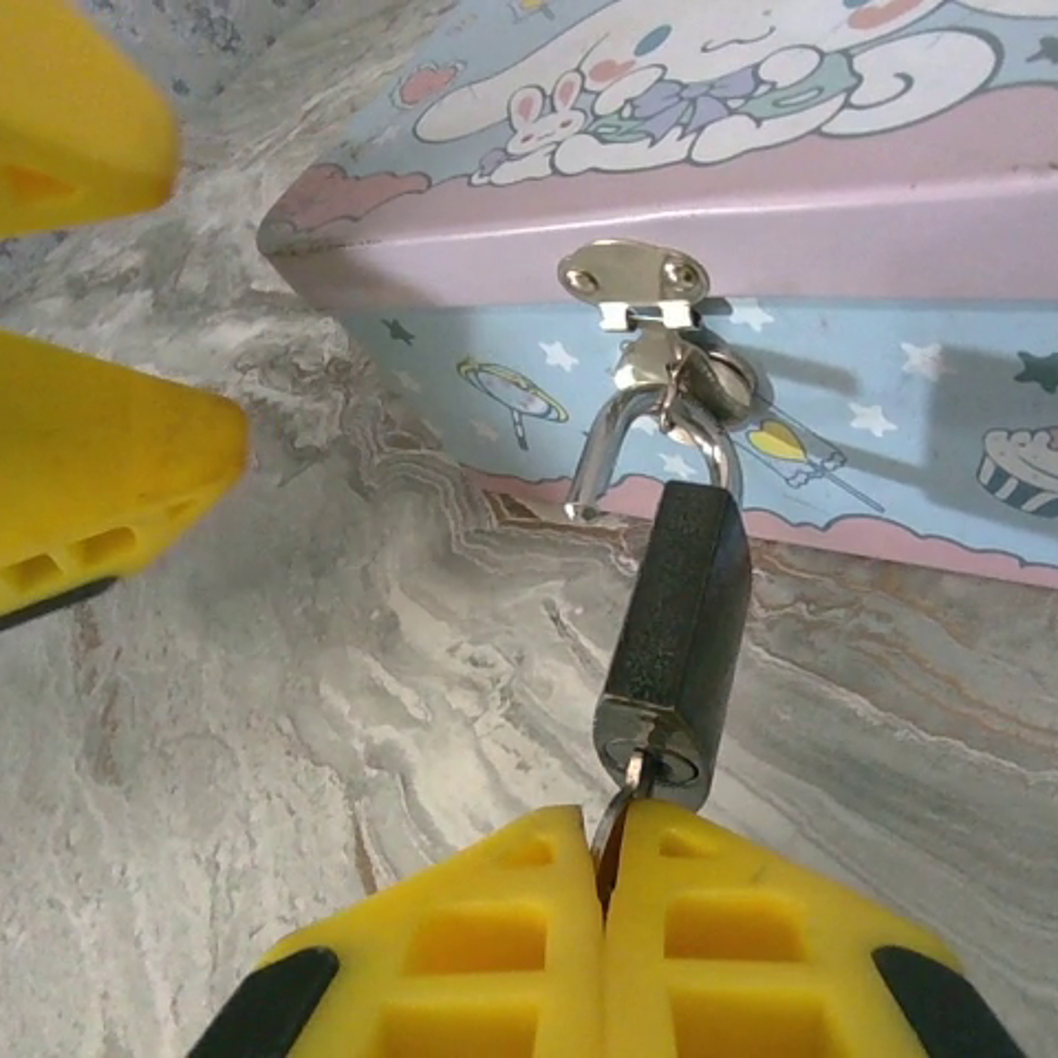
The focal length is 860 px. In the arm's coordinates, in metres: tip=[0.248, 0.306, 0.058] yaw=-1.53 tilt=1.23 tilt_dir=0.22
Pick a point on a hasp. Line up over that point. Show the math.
Hasp: at (633, 274)
Where the gripper would land: (736, 958)
Offset right in the picture ≈ 0.020 m (measured in the arm's xy plane; from this camera angle, the point appears left of the landing spot)
Offset up in the picture ≈ 0.063 m
Picture right, in the arm's axes = (cos(yaw), sin(yaw)) = (cos(-1.53), sin(-1.53)) = (0.041, -0.999)
Picture up, in the arm's axes = (-sin(yaw), cos(yaw)) = (0.999, 0.041)
Move = offset right * picture right + offset up * picture up = 0.020 * (0.041, -0.999) + 0.063 * (0.999, 0.041) = (0.064, -0.017) m
New position = tip + move = (0.248, 0.306) + (0.064, -0.017) = (0.312, 0.289) m
Length of the move = sqrt(0.064^2 + (-0.017)^2) = 0.066 m
Lined up already (within 0.02 m)? 0.066 >= 0.02, so no
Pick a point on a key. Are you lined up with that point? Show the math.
Key: at (633, 783)
Where the gripper would land: (736, 958)
Offset right in the picture ≈ 0.007 m (measured in the arm's xy plane; from this camera angle, the point appears left of the landing spot)
Offset up in the picture ≈ 0.004 m
Picture right, in the arm's axes = (cos(yaw), sin(yaw)) = (cos(-1.53), sin(-1.53)) = (0.041, -0.999)
Picture up, in the arm's axes = (-sin(yaw), cos(yaw)) = (0.999, 0.041)
Move = offset right * picture right + offset up * picture up = 0.007 * (0.041, -0.999) + 0.004 * (0.999, 0.041) = (0.004, -0.007) m
New position = tip + move = (0.248, 0.306) + (0.004, -0.007) = (0.252, 0.299) m
Length of the move = sqrt(0.004^2 + (-0.007)^2) = 0.008 m
Lined up (within 0.02 m)? 0.008 < 0.02, so yes
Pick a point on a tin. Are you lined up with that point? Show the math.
Tin: at (948, 417)
Where the gripper would land: (736, 958)
Offset right in the picture ≈ 0.050 m
Offset up in the picture ≈ 0.047 m
Picture right, in the arm's axes = (cos(yaw), sin(yaw)) = (cos(-1.53), sin(-1.53)) = (0.041, -0.999)
Picture up, in the arm's axes = (-sin(yaw), cos(yaw)) = (0.999, 0.041)
Move = offset right * picture right + offset up * picture up = 0.050 * (0.041, -0.999) + 0.047 * (0.999, 0.041) = (0.049, -0.048) m
New position = tip + move = (0.248, 0.306) + (0.049, -0.048) = (0.297, 0.258) m
Length of the move = sqrt(0.049^2 + (-0.048)^2) = 0.069 m
Lined up (within 0.02 m)? 0.069 >= 0.02, so no
